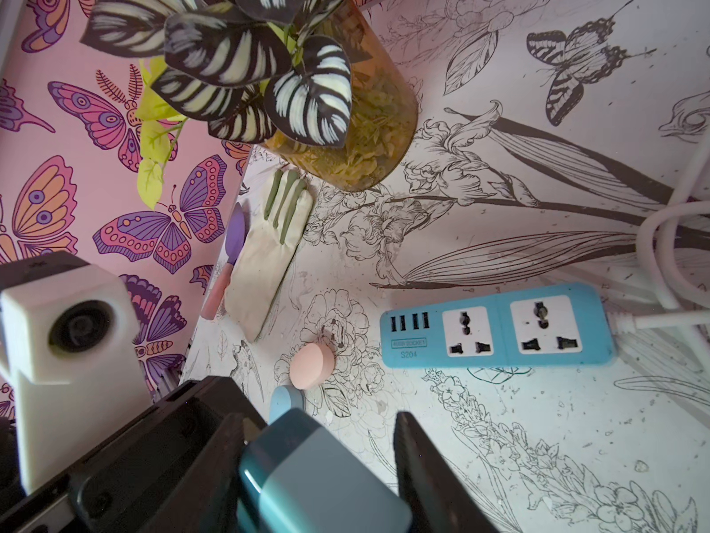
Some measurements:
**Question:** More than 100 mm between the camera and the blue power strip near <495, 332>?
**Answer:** yes

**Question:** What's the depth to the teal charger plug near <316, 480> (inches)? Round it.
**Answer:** 3

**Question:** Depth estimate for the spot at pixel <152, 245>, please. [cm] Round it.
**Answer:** 58

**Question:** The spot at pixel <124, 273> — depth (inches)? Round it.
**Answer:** 22

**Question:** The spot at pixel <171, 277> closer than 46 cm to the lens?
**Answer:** no

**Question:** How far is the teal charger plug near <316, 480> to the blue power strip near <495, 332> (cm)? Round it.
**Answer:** 19

